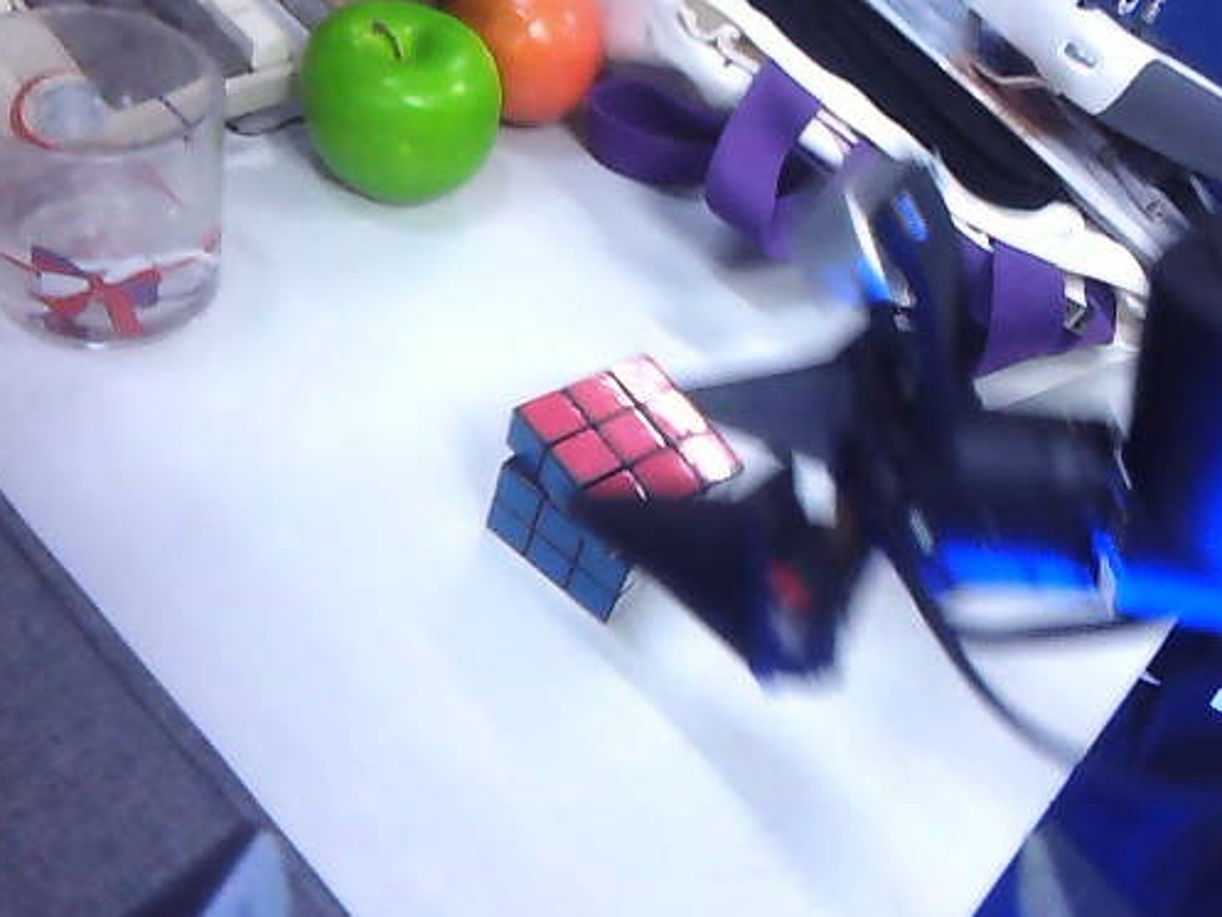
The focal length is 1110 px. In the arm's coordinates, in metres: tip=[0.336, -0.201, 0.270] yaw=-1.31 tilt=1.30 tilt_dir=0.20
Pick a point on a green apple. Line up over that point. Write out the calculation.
Green apple: at (402, 94)
Going straight down, the gripper lands: below the image
Offset right in the image ≈ -0.097 m
Offset up in the image ≈ 0.353 m
Image right, in the arm's axes = (cos(yaw), sin(yaw)) = (cos(-1.31), sin(-1.31)) = (0.258, -0.966)
Image up, in the arm's axes = (-sin(yaw), cos(yaw)) = (0.966, 0.258)
Move = offset right × image right + offset up × image up = -0.097 × (0.258, -0.966) + 0.353 × (0.966, 0.258) = (0.316, 0.185) m
Target = tip + move = (0.336, -0.201) + (0.316, 0.185) = (0.652, -0.016) m
Distance to move = √(0.316² + 0.185²) = 0.366 m
Lined up before moving (within 0.02 m)? 0.366 ≥ 0.02, so no
